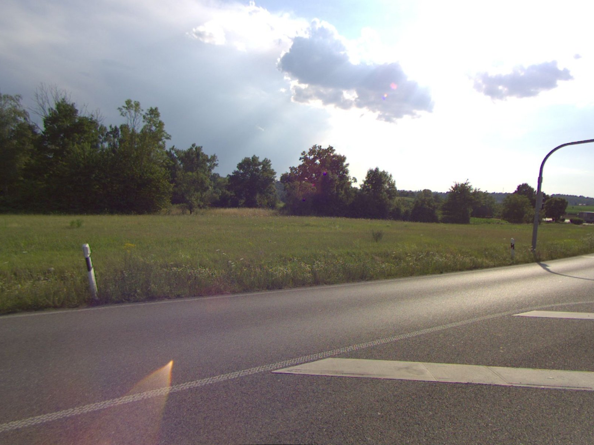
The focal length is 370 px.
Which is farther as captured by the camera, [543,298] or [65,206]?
[65,206]

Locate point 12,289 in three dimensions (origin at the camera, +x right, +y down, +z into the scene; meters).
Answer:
(-5.10, 1.16, 6.31)

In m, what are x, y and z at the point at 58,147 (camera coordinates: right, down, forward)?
(-27.36, -8.24, 40.79)

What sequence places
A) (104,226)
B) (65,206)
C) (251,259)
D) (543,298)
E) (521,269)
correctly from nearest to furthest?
(543,298) < (251,259) < (521,269) < (104,226) < (65,206)

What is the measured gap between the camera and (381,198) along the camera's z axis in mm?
69555

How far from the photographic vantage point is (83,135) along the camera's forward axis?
1772 inches

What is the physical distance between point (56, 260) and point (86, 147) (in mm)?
45097

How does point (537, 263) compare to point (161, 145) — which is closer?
point (537, 263)

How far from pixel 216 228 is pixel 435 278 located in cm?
966

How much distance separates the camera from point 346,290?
8282mm

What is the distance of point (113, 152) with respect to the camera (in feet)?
136

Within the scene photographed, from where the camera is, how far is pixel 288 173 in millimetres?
79840

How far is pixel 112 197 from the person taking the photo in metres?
43.3

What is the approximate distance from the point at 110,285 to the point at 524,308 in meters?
7.82

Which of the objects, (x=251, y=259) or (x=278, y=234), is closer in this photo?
(x=251, y=259)

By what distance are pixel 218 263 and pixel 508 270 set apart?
971 centimetres

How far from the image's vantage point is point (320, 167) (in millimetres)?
69242

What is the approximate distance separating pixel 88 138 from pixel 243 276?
4558 centimetres

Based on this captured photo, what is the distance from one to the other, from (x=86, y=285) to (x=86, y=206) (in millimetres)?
38840

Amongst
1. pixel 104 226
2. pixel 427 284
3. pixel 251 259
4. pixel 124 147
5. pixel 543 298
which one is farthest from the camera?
pixel 124 147

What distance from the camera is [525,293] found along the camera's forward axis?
852cm

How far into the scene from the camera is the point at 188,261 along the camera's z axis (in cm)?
914

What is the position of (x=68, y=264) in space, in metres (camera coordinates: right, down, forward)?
(-5.04, 0.88, 7.83)
